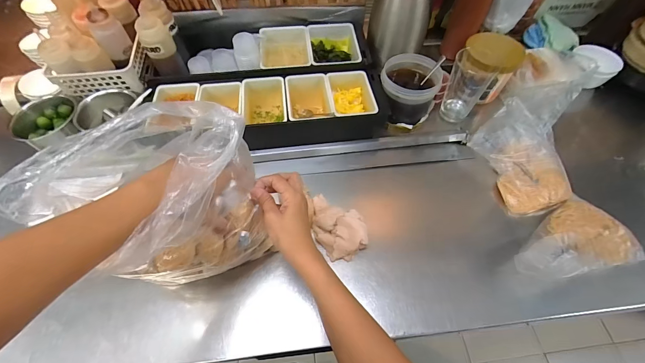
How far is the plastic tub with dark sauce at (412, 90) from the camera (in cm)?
65.5
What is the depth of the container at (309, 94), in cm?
63.8
